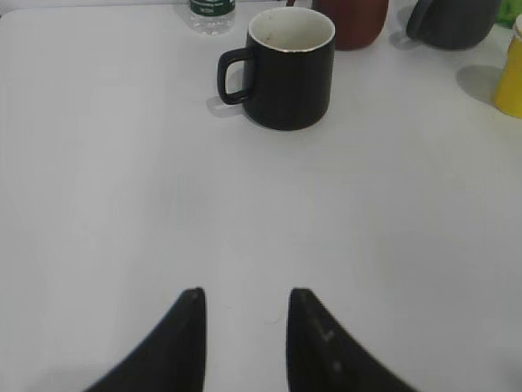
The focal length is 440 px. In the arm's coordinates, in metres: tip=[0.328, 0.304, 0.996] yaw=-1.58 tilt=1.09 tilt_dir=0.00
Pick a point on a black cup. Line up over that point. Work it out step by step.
Black cup: pixel (284, 68)
Going straight down, the gripper lands: below the image
Error right in the image ≈ 0.040 m
Error up in the image ≈ 0.309 m
Image right, in the arm's axes = (cos(yaw), sin(yaw)) = (cos(-1.58), sin(-1.58)) = (-0.009, -1.000)
Image up, in the arm's axes = (-sin(yaw), cos(yaw)) = (1.000, -0.009)
Move = error right × image right + error up × image up = 0.040 × (-0.009, -1.000) + 0.309 × (1.000, -0.009) = (0.309, -0.043) m
Goal = tip + move = (0.328, 0.304) + (0.309, -0.043) = (0.637, 0.261) m
Length of the move = √(0.309² + (-0.043)²) = 0.312 m
Already lined up (within 0.02 m)? 0.312 ≥ 0.02, so no
